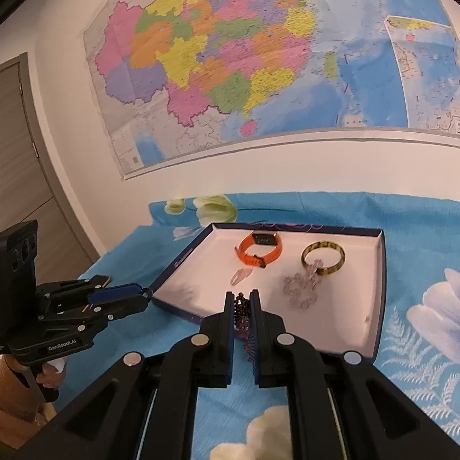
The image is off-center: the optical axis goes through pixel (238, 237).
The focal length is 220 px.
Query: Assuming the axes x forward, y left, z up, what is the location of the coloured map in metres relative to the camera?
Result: (0.333, 0.108, 0.339)
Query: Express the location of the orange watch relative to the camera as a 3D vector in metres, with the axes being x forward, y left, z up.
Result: (0.342, -0.037, 0.010)
